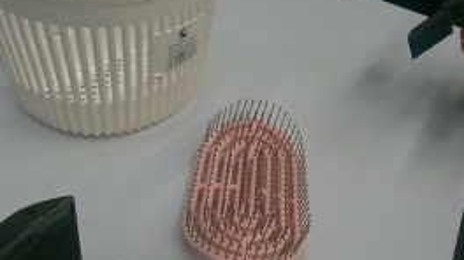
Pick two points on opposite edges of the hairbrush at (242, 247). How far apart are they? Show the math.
Actual span ≈ 6.2 cm
Opposite edges: (194, 247), (303, 247)
Apparent span = 303 - 194 = 109 px
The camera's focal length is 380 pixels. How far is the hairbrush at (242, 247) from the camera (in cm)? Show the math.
Depth = focal length × actual span / apparent span = 380 × 6.2 / 109 = 21.6 cm
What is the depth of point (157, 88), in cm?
25.5
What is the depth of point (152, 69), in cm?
23.9
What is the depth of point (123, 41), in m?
0.21
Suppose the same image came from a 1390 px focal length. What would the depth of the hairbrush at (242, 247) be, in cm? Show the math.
Depth = focal length × actual span / apparent span = 1390 × 6.2 / 109 = 79.1 cm
